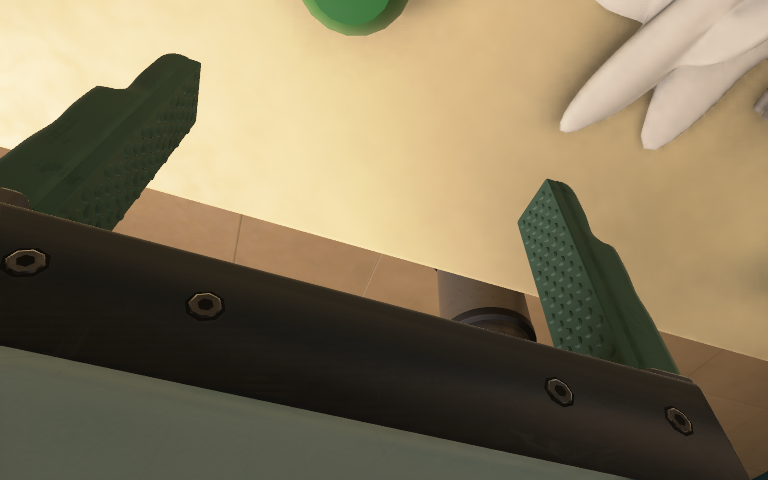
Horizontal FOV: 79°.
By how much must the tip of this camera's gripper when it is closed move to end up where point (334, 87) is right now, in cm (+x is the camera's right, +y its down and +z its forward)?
(-3.2, -7.7, 17.6)

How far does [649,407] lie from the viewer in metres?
0.07

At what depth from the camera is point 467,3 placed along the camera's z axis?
28.8 centimetres

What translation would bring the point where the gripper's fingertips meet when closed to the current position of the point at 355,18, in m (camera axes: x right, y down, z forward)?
(-0.013, -0.089, 0.098)

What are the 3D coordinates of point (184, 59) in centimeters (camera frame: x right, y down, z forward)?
(-5.5, -5.0, 13.0)

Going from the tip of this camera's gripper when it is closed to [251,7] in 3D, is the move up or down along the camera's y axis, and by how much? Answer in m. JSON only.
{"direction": "up", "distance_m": 0.118}

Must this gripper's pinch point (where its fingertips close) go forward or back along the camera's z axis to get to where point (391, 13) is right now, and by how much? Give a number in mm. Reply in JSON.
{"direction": "forward", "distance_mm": 104}

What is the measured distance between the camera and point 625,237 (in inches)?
15.67

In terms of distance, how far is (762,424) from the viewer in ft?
6.74

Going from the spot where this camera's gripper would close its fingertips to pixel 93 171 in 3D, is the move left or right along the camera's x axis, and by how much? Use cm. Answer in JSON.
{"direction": "left", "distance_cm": 5.2}

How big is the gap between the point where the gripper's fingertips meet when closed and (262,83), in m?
0.21

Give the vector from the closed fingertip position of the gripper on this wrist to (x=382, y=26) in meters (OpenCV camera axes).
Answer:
(0.002, -0.091, 0.113)

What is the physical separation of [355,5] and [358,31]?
1.9 centimetres

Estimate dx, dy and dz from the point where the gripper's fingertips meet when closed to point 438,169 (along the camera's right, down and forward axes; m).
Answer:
(0.045, -0.026, 0.214)

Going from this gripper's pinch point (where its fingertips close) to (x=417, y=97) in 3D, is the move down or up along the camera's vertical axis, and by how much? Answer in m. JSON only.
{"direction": "up", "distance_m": 0.071}

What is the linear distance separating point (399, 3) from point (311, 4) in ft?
0.15

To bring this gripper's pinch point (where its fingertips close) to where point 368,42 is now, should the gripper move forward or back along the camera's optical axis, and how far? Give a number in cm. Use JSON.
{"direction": "forward", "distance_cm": 15.6}

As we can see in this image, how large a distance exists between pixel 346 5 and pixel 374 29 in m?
0.03

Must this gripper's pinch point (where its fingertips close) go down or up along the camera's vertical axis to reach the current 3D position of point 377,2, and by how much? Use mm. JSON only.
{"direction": "up", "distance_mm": 94}

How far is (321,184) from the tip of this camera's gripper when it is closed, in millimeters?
234
